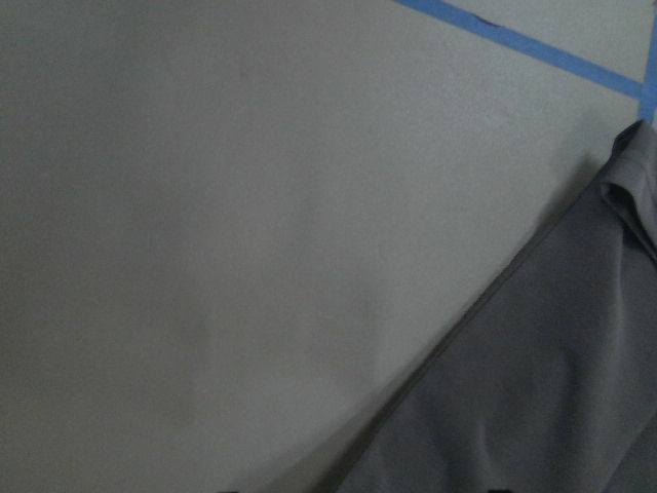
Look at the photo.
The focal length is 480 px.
Checking: how far is point (344, 133) from my camera right now?
21.4 centimetres

Compute the norm of the vector from point (495, 88) to point (13, 478).
26.2 centimetres

What is the depth value of point (13, 478)?
17.7 centimetres

Between point (254, 140) and point (344, 133), what's the distance?
4.0 centimetres

Point (495, 88) or point (119, 130): which one is nearer the camera?
Point (119, 130)

